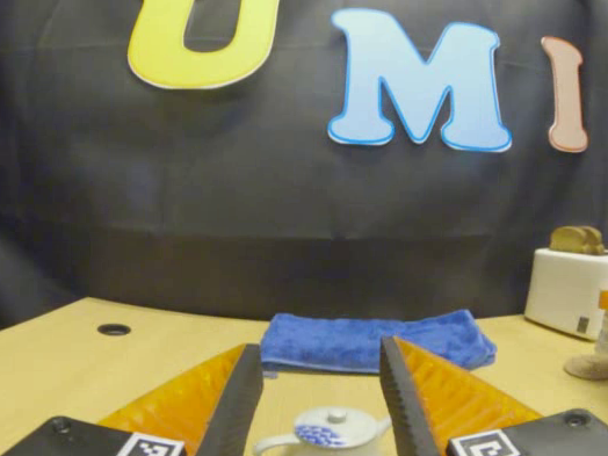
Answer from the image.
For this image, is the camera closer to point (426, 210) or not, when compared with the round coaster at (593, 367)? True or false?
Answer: False.
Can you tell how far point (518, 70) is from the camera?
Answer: Roughly 65.0 cm.
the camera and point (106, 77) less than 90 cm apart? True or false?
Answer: True.
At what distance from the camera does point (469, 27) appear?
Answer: Roughly 64.1 cm.
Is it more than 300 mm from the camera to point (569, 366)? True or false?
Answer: True.
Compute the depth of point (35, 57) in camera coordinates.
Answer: Roughly 62.5 cm.
